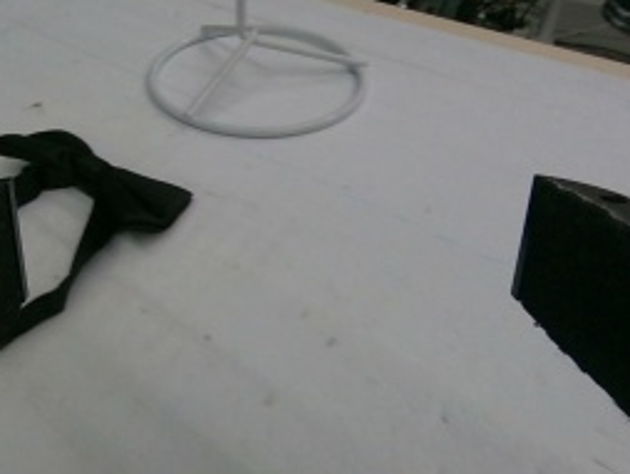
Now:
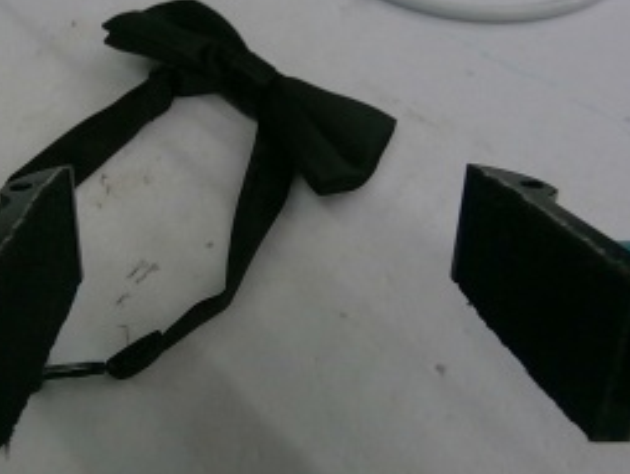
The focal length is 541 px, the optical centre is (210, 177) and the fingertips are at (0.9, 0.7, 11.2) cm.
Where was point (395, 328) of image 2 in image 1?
[179, 316]
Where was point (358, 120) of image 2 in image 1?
[162, 191]
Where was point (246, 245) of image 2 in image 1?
[76, 265]
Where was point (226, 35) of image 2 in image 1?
[78, 146]
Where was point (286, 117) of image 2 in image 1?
[112, 191]
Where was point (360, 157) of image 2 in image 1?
[161, 212]
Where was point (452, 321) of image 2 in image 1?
[219, 309]
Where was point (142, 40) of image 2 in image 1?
[19, 149]
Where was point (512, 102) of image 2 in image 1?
[273, 182]
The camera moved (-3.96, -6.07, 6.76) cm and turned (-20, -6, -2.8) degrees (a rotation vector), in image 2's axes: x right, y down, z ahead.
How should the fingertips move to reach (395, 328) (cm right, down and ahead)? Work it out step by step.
Same point in image 1: (179, 316)
Lens distortion: small
With the camera's turn undone = (179, 316) rotated by (20, 6, 2.8) degrees = (234, 124)
Shift in y = 124 - 328 = -204 px
Pixels from centre = 124 - 177 = -53 px
Depth = (focal length · move down - pixels from centre · move ahead) / shift = (541 · (-6.07) - (-53) · 6.76) / (-204) = (-3283.87 - (-358.28)) / (-204) = -2925.59 / (-204) = 14.3 cm
Right of the camera = (x - centre x) · depth / focal length = (395 - 210) · 14.3 / 541 = 4.9 cm
Down from the camera = (y - centre y) · depth / focal length = (328 - 177) · 14.3 / 541 = 4.0 cm
Offset = (right, down, depth) - fingertips = (4.9, 4.0, 14.3) - (0.9, 0.7, 11.2) = (4.0, 3.3, 3.1) cm
Would closing now pinch that exact spot? no
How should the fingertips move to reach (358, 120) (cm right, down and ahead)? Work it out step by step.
Same point in image 1: (162, 191)
Lens distortion: small
With the camera's turn undone = (162, 191) rotated by (20, 6, 2.8) degrees = (222, -5)
Shift in x = 222 - 358 = -136 px
Pixels from centre = 222 - 210 = 12 px
Depth = (focal length · move right - pixels from centre · move ahead) / shift = (541 · (-3.96) - 12 · 6.76) / (-136) = (-2142.36 - 81.12) / (-136) = -2223.48 / (-136) = 16.3 cm
Right of the camera = (x - centre x) · depth / focal length = (358 - 210) · 16.3 / 541 = 4.5 cm
Down from the camera = (y - centre y) · depth / focal length = (120 - 177) · 16.3 / 541 = -1.7 cm
Offset = (right, down, depth) - fingertips = (4.5, -1.7, 16.3) - (0.9, 0.7, 11.2) = (3.6, -2.4, 5.1) cm
Would closing now pinch that exact spot? no
